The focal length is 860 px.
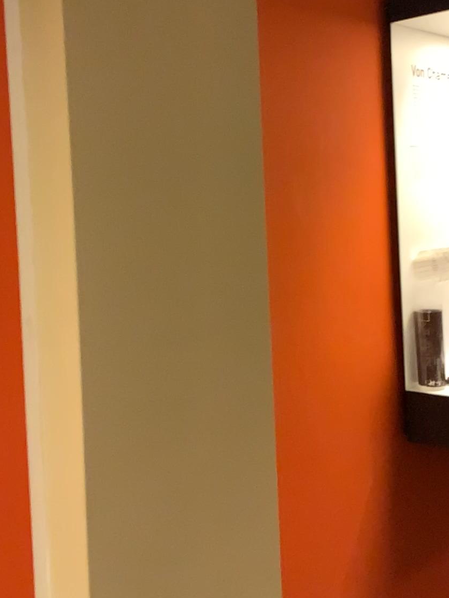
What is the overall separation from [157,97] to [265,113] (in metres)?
0.47

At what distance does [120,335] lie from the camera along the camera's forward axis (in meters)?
1.64

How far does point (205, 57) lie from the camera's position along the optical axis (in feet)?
5.83

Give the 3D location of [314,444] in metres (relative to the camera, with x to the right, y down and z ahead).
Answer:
(0.23, 0.37, 2.25)

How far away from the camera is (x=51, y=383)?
5.33 feet

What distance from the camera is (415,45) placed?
8.27 ft

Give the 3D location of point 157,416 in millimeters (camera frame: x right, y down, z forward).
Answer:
(-131, 228, 1724)

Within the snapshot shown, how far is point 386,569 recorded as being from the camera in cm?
252

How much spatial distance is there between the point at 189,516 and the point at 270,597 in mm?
333

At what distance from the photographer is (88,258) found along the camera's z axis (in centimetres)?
158

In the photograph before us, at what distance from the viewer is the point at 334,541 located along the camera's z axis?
7.65 feet

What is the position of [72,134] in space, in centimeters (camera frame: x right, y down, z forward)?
(-28, -30, 156)

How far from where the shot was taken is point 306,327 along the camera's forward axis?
222cm

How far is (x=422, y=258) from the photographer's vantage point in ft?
8.54
